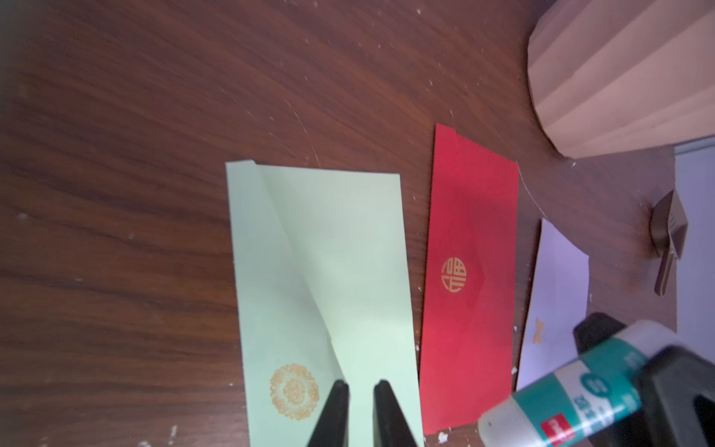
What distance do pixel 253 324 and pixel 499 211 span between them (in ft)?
0.730

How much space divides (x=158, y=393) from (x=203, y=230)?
0.234 ft

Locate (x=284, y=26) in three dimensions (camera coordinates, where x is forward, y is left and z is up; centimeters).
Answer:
(14.6, 4.3, 11.8)

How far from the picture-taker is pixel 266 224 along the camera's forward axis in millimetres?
138

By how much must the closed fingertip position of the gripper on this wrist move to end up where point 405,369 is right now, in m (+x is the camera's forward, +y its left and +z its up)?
(0.083, -0.033, -0.034)

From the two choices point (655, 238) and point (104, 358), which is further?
point (655, 238)

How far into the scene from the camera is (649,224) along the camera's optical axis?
438 mm

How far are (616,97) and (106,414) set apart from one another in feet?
1.279

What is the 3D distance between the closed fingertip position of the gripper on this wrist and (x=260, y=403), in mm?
71

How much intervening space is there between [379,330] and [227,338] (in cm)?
9.2

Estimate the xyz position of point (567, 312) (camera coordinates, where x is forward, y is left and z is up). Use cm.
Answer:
(28.7, -23.9, -7.5)

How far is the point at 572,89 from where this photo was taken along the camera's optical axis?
23.2 cm

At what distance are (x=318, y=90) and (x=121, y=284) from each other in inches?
5.47

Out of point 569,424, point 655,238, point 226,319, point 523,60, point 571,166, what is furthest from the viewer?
point 655,238

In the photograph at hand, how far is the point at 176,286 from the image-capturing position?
0.389 ft

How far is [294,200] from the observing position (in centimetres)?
14.6

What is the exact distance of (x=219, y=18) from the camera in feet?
0.429

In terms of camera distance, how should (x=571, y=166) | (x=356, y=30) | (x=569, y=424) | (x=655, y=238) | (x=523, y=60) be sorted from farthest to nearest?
(x=655, y=238)
(x=571, y=166)
(x=523, y=60)
(x=356, y=30)
(x=569, y=424)

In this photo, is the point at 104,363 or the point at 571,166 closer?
the point at 104,363

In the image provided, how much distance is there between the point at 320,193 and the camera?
0.504ft

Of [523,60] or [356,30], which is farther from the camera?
[523,60]

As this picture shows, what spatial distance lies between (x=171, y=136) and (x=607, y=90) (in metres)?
0.325

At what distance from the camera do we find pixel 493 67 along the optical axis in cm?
23.9

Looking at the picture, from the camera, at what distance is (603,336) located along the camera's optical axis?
11.1 centimetres

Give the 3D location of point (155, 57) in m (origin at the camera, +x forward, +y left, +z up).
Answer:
(0.118, 0.095, 0.081)

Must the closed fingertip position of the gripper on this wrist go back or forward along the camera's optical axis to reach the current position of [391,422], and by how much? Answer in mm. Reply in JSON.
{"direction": "back", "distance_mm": 24}

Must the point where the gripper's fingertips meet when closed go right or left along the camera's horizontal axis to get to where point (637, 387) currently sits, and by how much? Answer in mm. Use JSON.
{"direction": "right", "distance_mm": 104}
